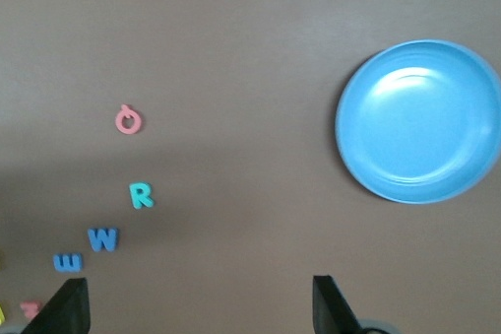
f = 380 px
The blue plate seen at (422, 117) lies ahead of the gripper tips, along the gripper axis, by 31.4 cm.
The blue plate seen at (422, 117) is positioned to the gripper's right.
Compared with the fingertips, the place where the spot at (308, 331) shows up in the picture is lower.
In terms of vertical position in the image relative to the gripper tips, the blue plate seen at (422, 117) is further up.
